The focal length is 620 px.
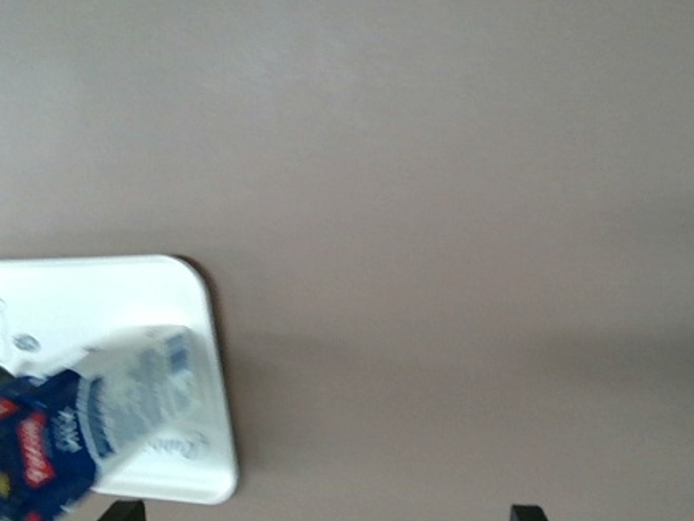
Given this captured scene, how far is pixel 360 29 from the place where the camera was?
1.336ft

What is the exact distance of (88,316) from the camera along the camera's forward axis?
1.754ft

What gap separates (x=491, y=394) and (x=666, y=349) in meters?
0.12

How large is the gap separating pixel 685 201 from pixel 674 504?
21.0cm

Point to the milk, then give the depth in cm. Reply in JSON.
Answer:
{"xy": [37, 446], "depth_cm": 37.3}

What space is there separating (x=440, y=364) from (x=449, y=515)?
127 mm

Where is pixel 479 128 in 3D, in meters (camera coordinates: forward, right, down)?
(0.396, 0.085, -0.084)

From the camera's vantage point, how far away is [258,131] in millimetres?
447

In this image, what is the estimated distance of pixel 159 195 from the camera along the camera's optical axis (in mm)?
486

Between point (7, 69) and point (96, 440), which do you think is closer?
point (96, 440)

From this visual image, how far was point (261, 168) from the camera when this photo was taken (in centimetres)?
45.3

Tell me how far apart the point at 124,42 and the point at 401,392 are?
0.33 m

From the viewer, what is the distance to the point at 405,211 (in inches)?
16.70

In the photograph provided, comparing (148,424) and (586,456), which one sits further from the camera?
(148,424)

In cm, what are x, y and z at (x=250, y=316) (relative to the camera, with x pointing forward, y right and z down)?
(48.4, -7.5, 4.4)

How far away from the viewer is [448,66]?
39.4 centimetres

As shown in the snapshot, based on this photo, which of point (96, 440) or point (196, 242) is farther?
point (196, 242)

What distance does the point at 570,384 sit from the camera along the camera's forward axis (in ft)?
1.35
